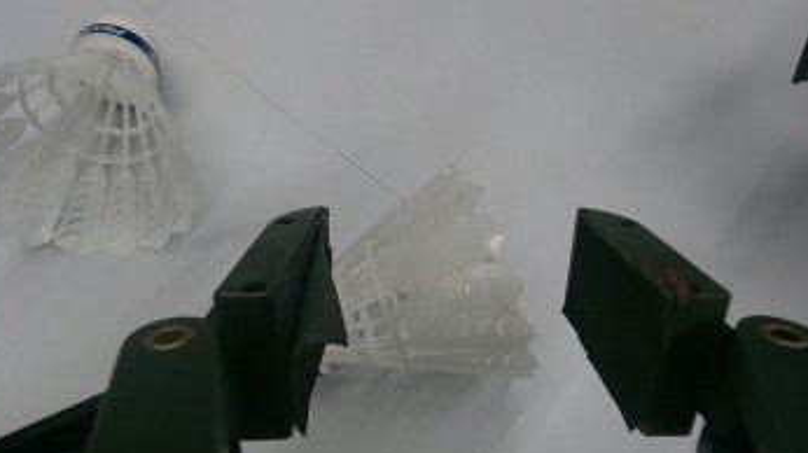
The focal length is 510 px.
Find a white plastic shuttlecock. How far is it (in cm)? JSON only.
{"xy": [437, 295], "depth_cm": 12.1}
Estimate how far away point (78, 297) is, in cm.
15.4
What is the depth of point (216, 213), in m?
0.171
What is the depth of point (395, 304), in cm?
12.5
